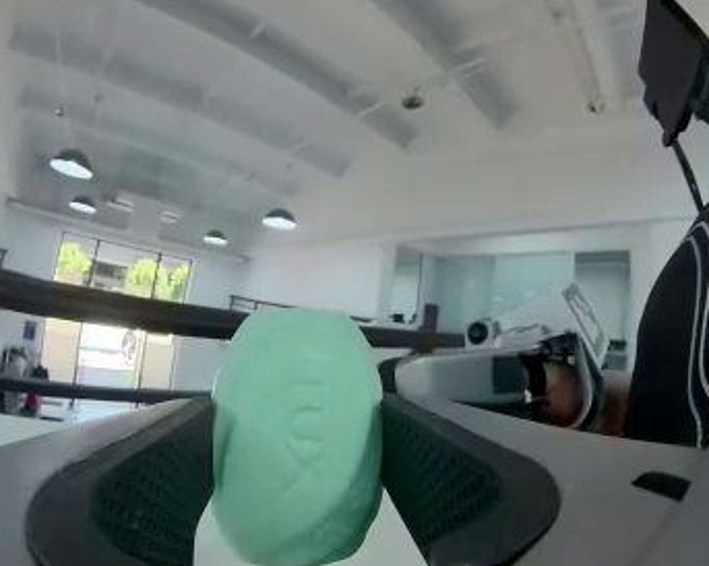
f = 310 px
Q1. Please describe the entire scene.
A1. A pale green bar of soap is held between two dark, textured gripper jaws in the foreground. Behind it is a spacious white room with exposed ceiling beams, hanging dome-shaped lamps and tall windows on the left. On the right, a hand can be seen within a grey and white device, beside a person in dark clothing with light stripes.

Q2. Which would the camera see as farther away: the surface at (497, 40) or the soap at (296, 434)?
A2. the surface at (497, 40)

Q3. Depth-wise, which is further back, the surface at (414, 240) or the surface at (300, 27)?
A3. the surface at (414, 240)

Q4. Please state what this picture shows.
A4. The picture shows a gripper holding a pale green bar of soap inside a bright, white-walled room with a high ceiling.

Q5. Relative to the camera, is the surface at (333, 447) farther off than the surface at (182, 100)?
A5. no

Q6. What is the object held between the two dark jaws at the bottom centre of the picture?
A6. It is a bar of soap.

Q7. From where this photo was taken, how far away is the surface at (81, 147) (m)?
A7. around 4.03 metres

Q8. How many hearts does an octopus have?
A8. An octopus has three hearts.

